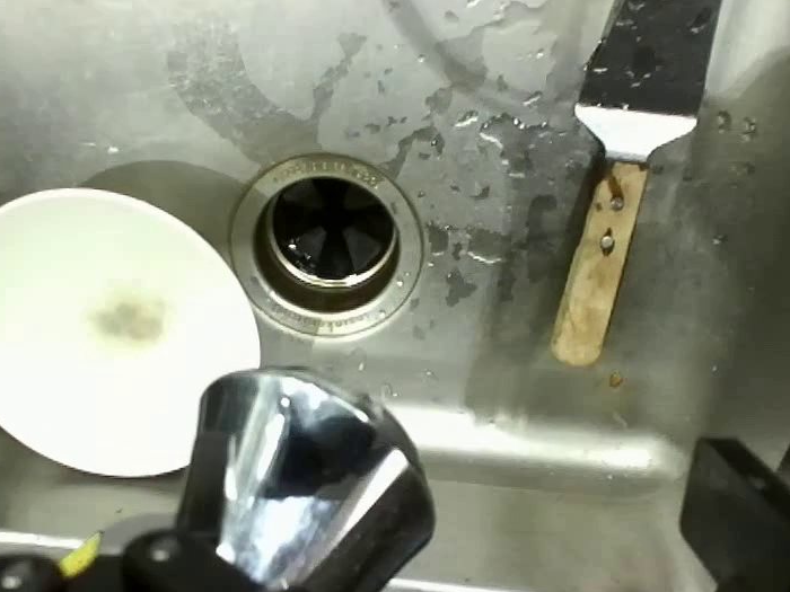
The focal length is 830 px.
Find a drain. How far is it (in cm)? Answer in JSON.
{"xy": [325, 221], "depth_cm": 49.9}
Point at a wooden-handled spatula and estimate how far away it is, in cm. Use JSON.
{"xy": [641, 97], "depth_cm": 41.8}
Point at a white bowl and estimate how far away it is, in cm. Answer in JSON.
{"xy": [99, 323], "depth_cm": 48.8}
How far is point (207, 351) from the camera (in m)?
0.47
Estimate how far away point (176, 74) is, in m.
0.44
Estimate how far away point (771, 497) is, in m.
0.14
